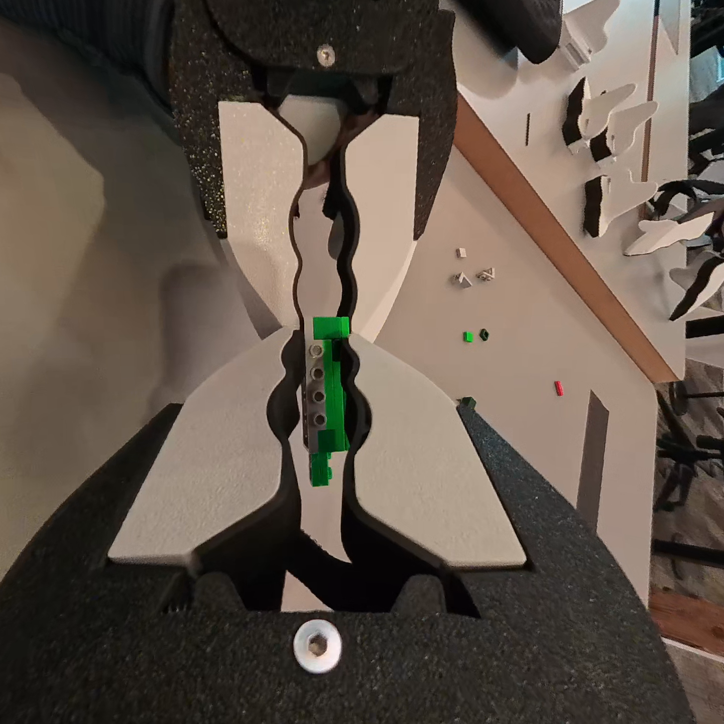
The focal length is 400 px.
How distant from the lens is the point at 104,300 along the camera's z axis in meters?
0.18

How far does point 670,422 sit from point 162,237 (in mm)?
2802

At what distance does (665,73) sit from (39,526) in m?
1.08

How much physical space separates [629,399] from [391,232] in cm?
53.1

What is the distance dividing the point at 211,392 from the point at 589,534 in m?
0.08

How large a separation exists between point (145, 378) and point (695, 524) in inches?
135.73

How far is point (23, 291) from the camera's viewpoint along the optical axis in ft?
0.53

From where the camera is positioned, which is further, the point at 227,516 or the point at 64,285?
the point at 64,285

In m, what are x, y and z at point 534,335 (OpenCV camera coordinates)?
(0.170, -0.026, 0.429)

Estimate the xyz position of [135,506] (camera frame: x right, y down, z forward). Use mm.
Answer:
(-40, 25, 66)

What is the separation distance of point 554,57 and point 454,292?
33.1cm

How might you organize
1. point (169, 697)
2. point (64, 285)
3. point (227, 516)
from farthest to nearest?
point (64, 285), point (227, 516), point (169, 697)

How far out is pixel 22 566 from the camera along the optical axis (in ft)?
0.18

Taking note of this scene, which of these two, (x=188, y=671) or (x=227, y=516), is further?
(x=227, y=516)

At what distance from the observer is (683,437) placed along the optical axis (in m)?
2.31

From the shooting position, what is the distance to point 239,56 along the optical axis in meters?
0.12

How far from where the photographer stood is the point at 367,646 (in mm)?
49

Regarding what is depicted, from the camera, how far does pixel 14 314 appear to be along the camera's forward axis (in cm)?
15.7

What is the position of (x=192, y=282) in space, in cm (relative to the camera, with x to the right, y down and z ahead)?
(-9.2, -4.3, 20.9)

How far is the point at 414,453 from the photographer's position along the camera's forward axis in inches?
3.27

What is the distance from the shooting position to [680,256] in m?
0.67

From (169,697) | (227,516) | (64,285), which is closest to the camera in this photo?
(169,697)

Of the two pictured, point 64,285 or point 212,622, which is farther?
point 64,285
